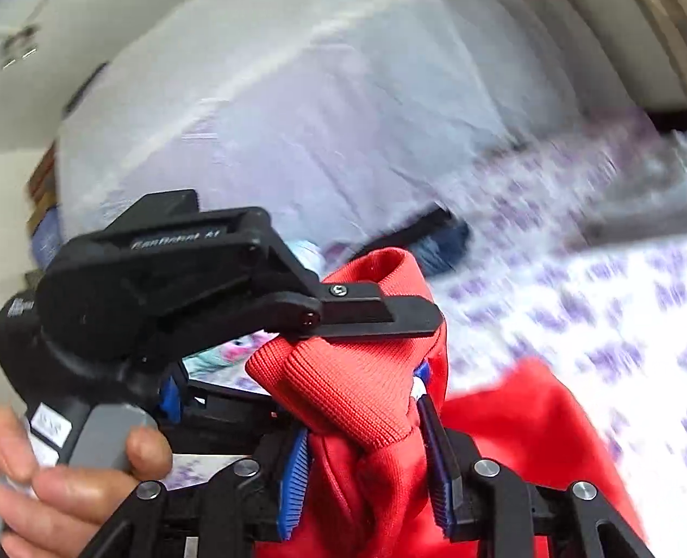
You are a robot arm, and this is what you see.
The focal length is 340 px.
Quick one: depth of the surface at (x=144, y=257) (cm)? 8.7 cm
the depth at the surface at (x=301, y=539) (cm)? 10.3 cm
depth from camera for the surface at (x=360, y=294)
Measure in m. 0.117 m
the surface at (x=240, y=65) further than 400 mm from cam Yes
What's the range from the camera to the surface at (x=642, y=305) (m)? 0.208 m
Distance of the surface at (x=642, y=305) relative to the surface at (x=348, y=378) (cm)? 28.4 cm
